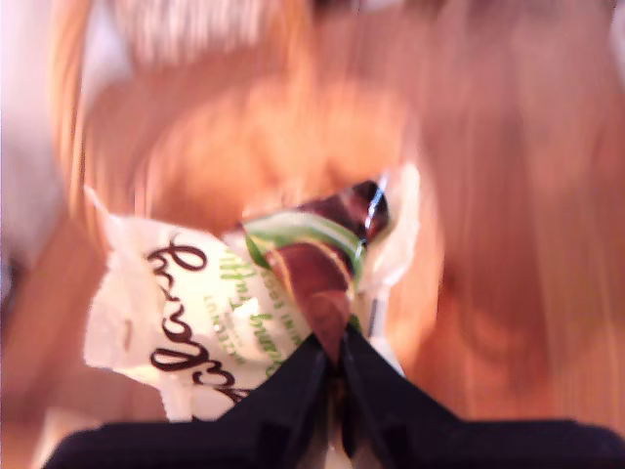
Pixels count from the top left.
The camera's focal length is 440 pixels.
how far away is point x=178, y=257 from the camera in this shot
I need it in cm.
Depth: 14.4 cm.
Depth of point x=335, y=22 from the viewer in cm?
Approximately 61.4 cm.
From point x=229, y=308, how far is point x=335, y=22 in cm?
Looks like 57.6 cm.
For this image, is point x=46, y=135 less than 130 cm away from the camera? Reply YES or NO.
YES
